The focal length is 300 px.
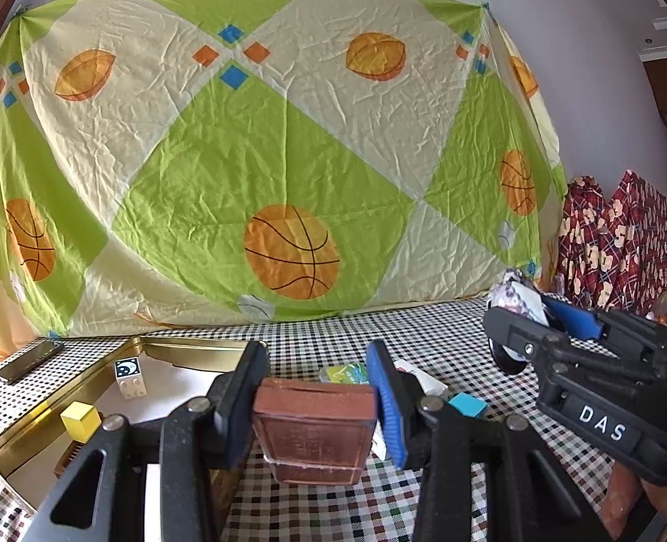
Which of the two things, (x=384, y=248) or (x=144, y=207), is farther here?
(x=384, y=248)

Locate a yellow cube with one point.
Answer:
[79, 422]

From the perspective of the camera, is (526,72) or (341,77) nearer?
(341,77)

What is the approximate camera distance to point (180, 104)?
14.85 inches

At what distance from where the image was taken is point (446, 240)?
554 mm

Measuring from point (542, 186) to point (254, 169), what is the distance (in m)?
0.736

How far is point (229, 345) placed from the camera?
0.330 meters

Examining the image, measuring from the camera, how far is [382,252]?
520mm

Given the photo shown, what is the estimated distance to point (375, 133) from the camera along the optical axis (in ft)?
1.579

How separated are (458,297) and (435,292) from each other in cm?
6.4

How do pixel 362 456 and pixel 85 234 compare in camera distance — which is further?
pixel 85 234

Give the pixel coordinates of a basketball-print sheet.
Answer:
(274, 159)

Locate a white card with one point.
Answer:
(420,374)

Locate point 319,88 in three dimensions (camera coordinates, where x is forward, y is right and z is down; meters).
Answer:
(0.440, -0.020, -0.317)

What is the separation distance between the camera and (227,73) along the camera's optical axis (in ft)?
1.281

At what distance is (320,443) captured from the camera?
0.090 m

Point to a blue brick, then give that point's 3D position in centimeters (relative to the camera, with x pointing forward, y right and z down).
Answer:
[467,404], at (22.2, 12.0, 11.7)

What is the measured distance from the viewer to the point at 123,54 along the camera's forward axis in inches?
12.54

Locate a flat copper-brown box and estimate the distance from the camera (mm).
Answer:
(313, 430), 87 mm

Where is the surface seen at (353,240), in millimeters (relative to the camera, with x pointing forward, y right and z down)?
(500, 34, -51)

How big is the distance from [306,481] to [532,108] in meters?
0.923

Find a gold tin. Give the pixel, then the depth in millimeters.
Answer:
(198, 350), 334 millimeters

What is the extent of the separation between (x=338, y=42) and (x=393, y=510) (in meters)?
0.659
